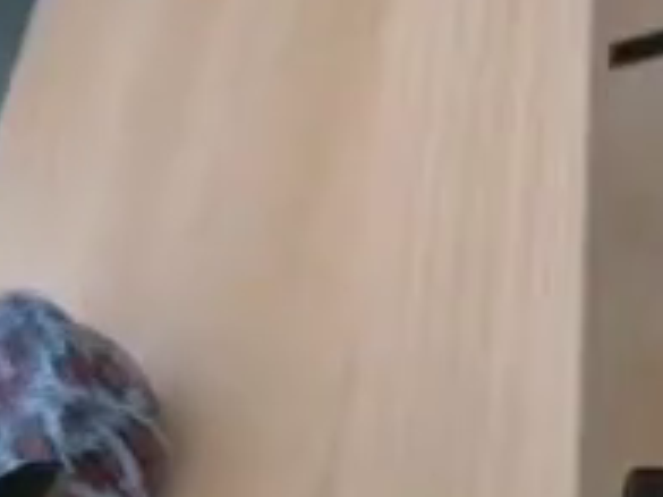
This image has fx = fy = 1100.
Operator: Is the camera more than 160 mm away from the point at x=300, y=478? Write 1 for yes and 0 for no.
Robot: 1
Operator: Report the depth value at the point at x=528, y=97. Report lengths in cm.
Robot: 24.1
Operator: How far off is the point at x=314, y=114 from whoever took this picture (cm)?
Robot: 27.5
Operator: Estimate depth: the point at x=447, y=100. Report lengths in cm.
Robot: 25.3
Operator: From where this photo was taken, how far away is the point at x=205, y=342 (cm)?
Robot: 25.5
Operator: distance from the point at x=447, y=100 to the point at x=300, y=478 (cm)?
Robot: 9.1
